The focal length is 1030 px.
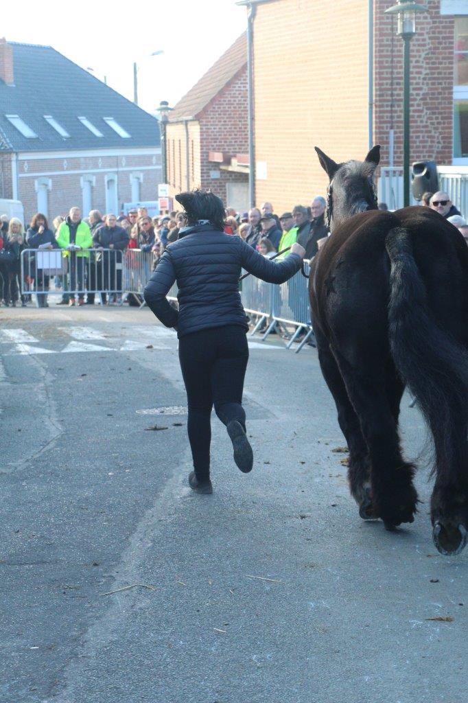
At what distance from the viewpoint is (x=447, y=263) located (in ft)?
18.2

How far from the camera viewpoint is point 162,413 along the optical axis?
1005cm

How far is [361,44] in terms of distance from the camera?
794 inches

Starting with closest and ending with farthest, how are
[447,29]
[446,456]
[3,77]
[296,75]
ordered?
[446,456], [447,29], [296,75], [3,77]

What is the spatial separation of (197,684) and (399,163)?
653 inches

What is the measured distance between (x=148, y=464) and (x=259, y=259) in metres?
1.98

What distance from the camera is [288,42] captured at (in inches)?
938

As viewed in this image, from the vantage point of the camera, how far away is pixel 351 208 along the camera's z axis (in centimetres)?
670

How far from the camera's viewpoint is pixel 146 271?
21.2 metres

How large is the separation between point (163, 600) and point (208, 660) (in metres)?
0.77

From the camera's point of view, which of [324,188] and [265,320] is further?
[324,188]

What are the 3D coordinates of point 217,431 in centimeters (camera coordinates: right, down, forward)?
(-15, 72, 926)

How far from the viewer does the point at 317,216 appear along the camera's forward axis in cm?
1489

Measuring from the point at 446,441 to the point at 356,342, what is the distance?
2.72 feet

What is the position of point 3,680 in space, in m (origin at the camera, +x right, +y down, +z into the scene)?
(-0.92, 1.31, 4.11)

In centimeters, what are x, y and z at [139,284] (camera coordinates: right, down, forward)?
(-199, -141, 2169)

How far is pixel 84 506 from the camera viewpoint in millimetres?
6719

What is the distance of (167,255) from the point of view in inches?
267

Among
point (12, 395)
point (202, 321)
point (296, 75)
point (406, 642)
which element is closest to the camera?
point (406, 642)

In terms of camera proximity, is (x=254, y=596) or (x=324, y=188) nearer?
(x=254, y=596)

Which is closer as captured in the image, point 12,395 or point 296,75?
point 12,395

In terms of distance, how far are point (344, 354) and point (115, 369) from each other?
7.37 m

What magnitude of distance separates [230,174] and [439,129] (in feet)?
63.6
